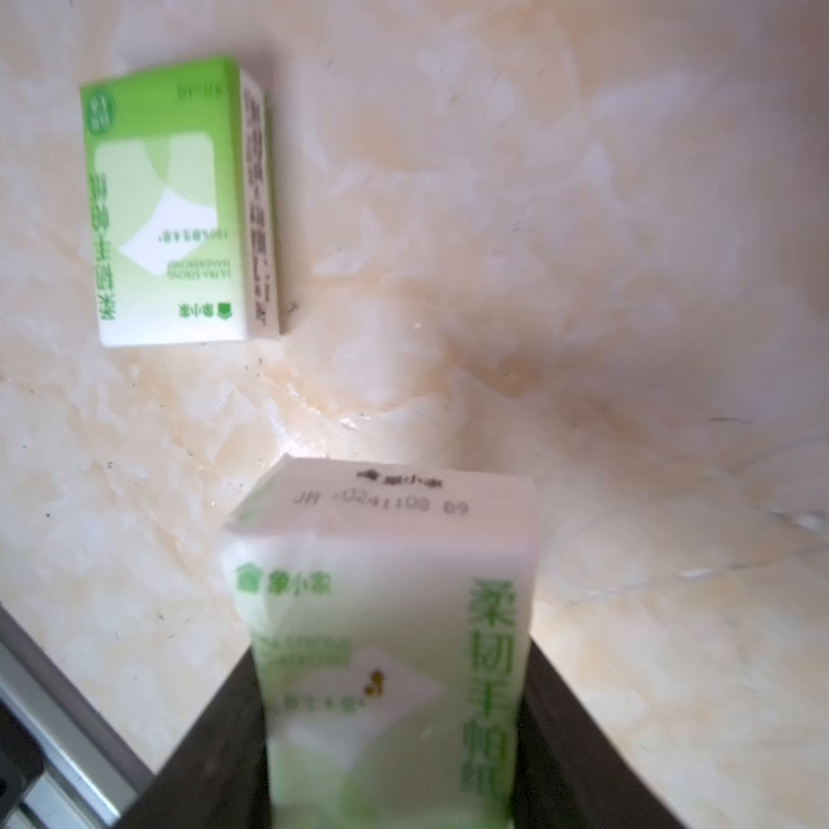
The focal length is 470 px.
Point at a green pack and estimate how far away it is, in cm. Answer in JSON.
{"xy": [171, 122], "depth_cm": 12.8}
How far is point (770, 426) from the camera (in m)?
0.132
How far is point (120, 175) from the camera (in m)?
0.134
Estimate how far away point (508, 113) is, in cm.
13.5
